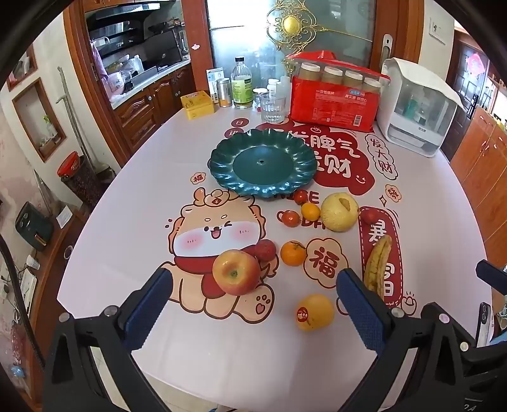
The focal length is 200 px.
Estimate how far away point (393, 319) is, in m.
0.057
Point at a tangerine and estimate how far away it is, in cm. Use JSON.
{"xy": [293, 253], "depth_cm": 28.3}
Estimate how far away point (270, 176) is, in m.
0.411
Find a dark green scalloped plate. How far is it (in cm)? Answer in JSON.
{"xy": [222, 165], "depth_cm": 42.9}
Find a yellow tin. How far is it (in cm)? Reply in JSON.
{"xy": [197, 105], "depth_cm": 58.6}
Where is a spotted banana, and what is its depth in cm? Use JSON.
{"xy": [378, 265], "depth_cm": 25.5}
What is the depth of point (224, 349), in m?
0.231
